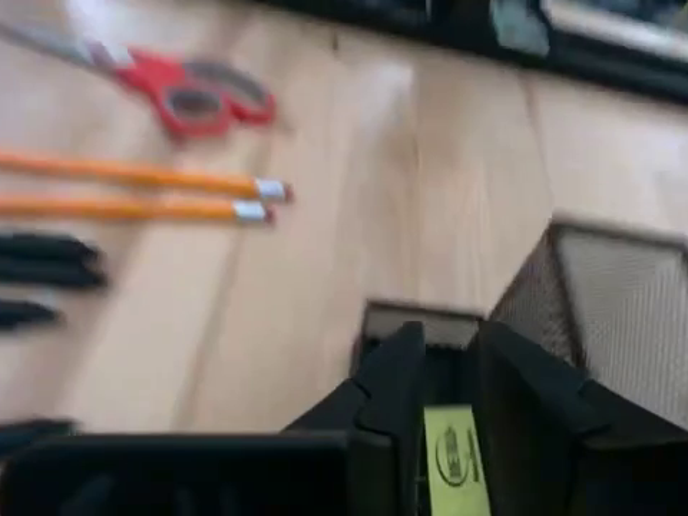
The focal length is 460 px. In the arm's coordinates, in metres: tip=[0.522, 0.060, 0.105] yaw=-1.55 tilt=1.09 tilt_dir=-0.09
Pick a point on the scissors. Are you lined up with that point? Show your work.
Scissors: at (204, 95)
Where the gripper would land, going straight down: (379, 472)
Error right in the picture: about -0.122 m
Error up in the picture: about 0.207 m
Picture right, in the arm's axes = (cos(yaw), sin(yaw)) = (cos(-1.55), sin(-1.55)) = (0.021, -1.000)
Picture up, in the arm's axes = (-sin(yaw), cos(yaw)) = (1.000, 0.021)
Move = error right * picture right + error up * picture up = -0.122 * (0.021, -1.000) + 0.207 * (1.000, 0.021) = (0.204, 0.126) m
Target = tip + move = (0.522, 0.060) + (0.204, 0.126) = (0.726, 0.186) m
Distance to move = sqrt(0.204^2 + 0.126^2) = 0.240 m
Lined up (within 0.02 m)? 0.240 >= 0.02, so no
